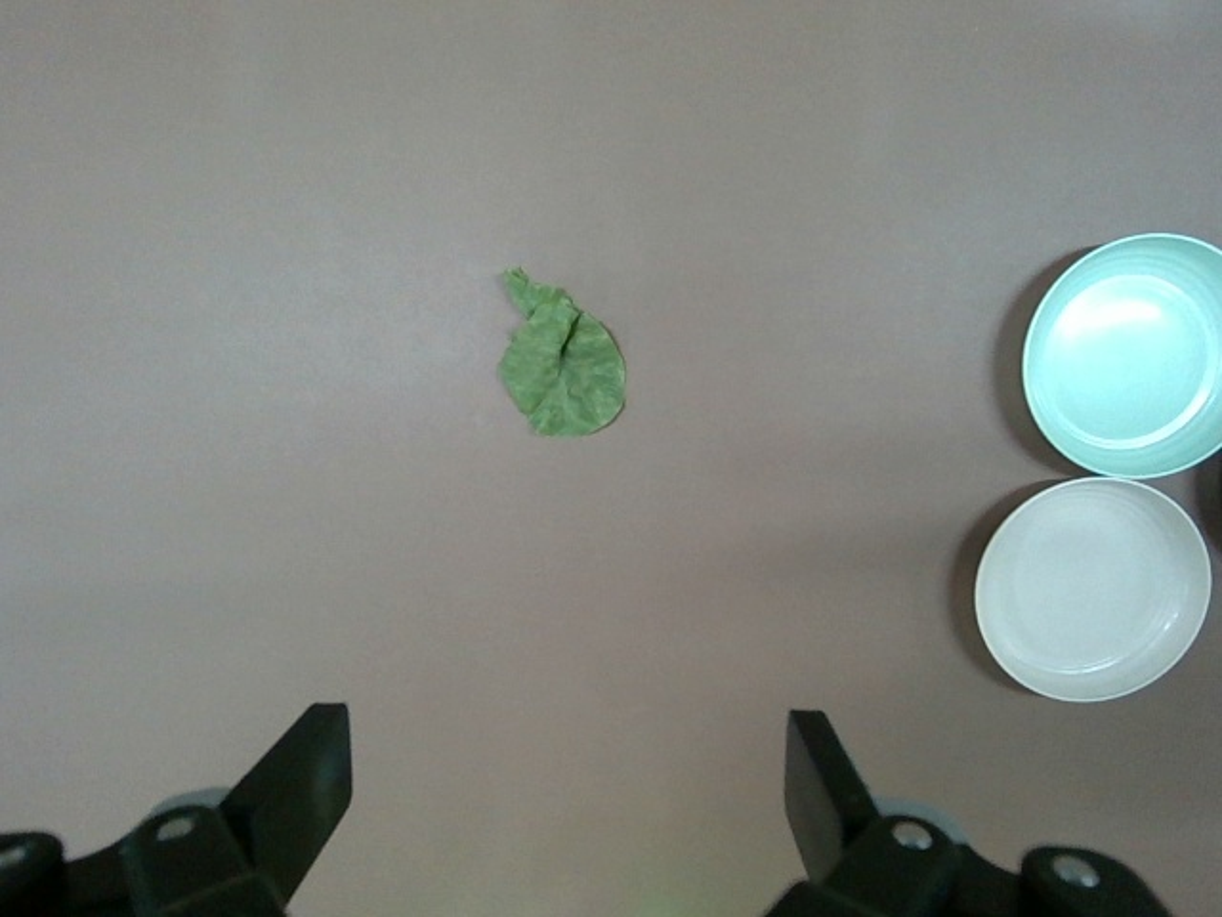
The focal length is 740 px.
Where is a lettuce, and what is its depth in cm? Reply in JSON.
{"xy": [562, 363], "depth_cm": 63.0}
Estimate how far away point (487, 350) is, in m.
0.634
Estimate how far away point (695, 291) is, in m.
0.623
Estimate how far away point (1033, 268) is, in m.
0.614
